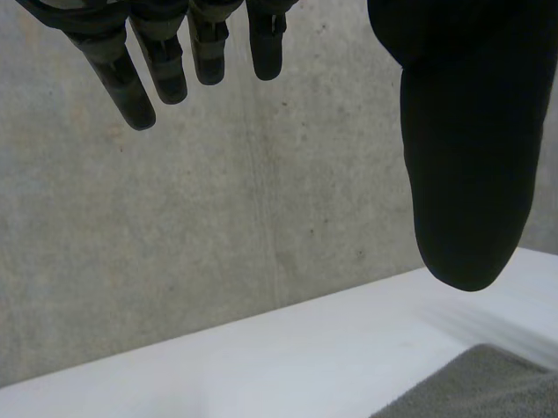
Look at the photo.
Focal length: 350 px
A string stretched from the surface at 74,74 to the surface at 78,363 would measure 20 in.
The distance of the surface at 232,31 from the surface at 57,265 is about 21 in.
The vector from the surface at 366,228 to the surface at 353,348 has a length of 12 in.
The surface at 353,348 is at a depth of 23 in.
